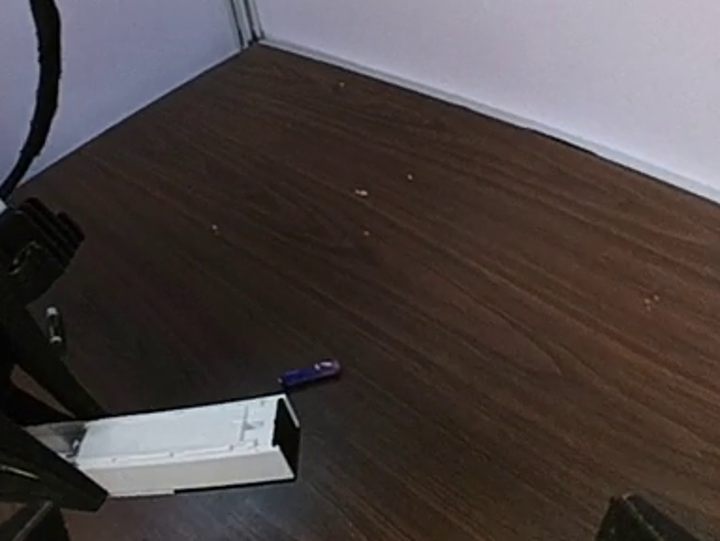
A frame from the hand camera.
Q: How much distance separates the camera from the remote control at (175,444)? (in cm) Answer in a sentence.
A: Seen from the camera, the remote control at (175,444) lies at a depth of 23.2 centimetres.
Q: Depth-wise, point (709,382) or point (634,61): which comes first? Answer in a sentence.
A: Checking point (709,382) against point (634,61), the one with less depth is point (709,382).
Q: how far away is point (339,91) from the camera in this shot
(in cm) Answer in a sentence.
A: Measured from the camera, point (339,91) is 73.0 centimetres away.
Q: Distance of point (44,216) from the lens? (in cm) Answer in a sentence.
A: In this image, the depth of point (44,216) is roughly 18.3 centimetres.
